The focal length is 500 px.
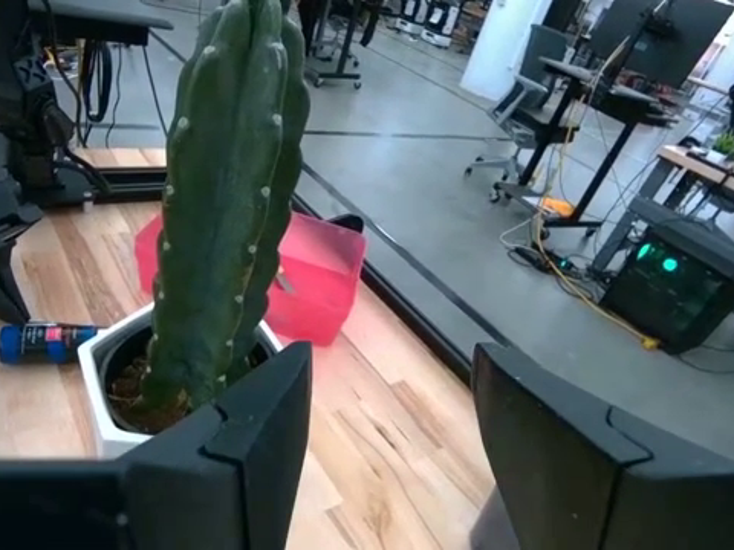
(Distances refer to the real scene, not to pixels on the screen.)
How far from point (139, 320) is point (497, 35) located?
19.110 feet

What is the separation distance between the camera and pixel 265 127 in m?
0.22

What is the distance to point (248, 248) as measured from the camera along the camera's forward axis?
248mm

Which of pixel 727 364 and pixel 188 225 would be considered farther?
pixel 727 364

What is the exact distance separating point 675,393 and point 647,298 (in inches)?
22.22

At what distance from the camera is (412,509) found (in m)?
0.45

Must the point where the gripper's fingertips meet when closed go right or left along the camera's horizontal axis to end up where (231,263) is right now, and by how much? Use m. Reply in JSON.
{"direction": "left", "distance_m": 0.075}

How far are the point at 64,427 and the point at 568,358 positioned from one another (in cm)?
226.7

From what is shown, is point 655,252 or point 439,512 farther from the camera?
point 655,252

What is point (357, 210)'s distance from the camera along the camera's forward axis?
2.95 meters

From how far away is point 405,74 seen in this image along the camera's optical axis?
5.73 metres

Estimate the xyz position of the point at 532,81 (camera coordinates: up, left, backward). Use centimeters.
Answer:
(136.6, -116.7, -354.8)

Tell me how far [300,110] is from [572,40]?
383.8 cm

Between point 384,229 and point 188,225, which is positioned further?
point 384,229

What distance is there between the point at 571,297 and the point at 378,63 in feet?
13.12

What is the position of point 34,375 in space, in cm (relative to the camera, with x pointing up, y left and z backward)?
(-9.1, 30.3, -43.7)

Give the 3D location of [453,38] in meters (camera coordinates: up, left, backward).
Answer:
(2.831, -1.030, -5.987)

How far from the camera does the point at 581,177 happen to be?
362.7 cm

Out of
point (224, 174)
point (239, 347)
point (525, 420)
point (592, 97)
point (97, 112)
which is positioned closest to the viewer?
point (525, 420)

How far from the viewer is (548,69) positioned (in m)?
3.32

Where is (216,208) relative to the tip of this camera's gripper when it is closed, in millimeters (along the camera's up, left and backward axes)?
(51, 79, -129)

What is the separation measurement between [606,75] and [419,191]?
1.29 m

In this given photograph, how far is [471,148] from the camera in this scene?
4.62 metres

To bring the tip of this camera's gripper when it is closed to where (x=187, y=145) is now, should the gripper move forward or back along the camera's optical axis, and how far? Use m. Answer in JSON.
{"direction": "forward", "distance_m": 0.113}

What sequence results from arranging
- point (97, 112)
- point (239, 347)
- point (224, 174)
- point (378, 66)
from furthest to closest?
1. point (378, 66)
2. point (97, 112)
3. point (239, 347)
4. point (224, 174)

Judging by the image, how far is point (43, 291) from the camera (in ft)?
1.71

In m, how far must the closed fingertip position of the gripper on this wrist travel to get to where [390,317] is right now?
0.57
